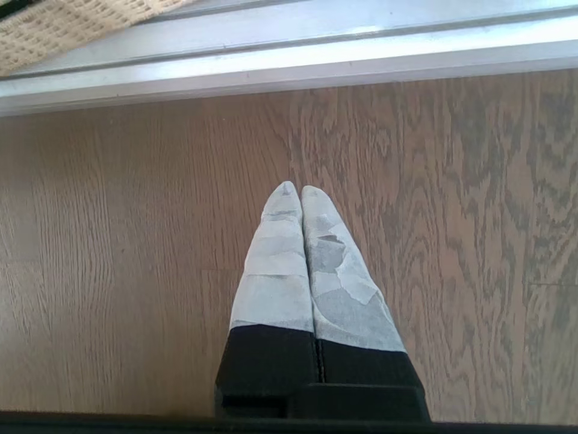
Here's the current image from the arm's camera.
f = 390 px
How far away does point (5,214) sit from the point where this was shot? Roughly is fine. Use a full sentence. Point (5,214) appears at a camera distance of 0.58 meters.
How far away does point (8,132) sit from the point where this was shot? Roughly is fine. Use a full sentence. Point (8,132) appears at a camera distance of 0.55 meters.
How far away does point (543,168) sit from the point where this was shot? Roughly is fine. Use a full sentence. Point (543,168) appears at a camera distance of 0.42 meters.
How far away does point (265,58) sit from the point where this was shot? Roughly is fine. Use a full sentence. Point (265,58) appears at a camera distance of 0.39 meters.
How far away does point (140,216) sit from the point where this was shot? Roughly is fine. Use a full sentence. Point (140,216) appears at a camera distance of 0.53 meters.
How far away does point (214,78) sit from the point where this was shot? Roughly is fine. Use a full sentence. Point (214,78) appears at a camera distance of 0.42 meters.
